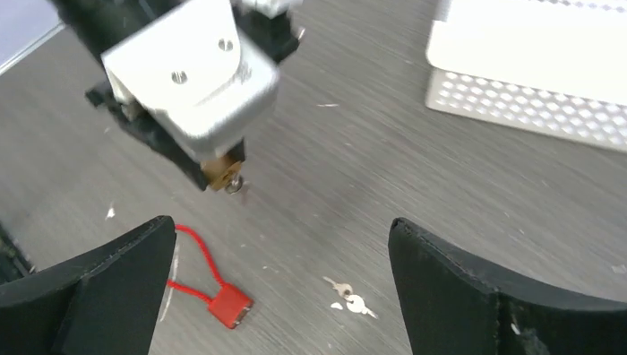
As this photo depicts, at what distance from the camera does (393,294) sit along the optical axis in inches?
15.18

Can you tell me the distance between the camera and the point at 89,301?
83 mm

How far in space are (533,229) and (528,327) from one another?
391 millimetres

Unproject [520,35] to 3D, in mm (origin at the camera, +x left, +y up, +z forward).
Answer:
(-260, 179, 503)

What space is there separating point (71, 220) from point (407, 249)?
441 mm

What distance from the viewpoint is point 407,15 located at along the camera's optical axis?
0.548 meters

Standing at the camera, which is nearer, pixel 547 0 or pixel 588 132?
pixel 588 132

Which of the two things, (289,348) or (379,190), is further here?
(379,190)

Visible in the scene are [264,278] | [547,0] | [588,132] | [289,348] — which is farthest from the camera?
[547,0]

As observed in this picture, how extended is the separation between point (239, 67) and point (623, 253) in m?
0.434

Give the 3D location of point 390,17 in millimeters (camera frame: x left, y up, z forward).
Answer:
(-106, 223, 549)

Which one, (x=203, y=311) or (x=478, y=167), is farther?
(x=478, y=167)

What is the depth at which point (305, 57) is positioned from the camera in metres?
0.524

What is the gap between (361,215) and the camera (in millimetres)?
423

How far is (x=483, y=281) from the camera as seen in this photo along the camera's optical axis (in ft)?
0.282

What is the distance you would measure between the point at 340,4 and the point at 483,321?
1.839 ft

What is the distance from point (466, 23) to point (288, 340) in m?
0.442

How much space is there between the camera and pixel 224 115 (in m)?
0.127

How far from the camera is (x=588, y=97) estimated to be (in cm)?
37.9

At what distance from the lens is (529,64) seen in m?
0.394

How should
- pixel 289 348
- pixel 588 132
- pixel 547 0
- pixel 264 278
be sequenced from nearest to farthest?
1. pixel 289 348
2. pixel 264 278
3. pixel 588 132
4. pixel 547 0

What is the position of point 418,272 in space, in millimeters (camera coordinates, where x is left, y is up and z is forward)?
(-32, -29, 119)

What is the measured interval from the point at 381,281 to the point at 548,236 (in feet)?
0.577
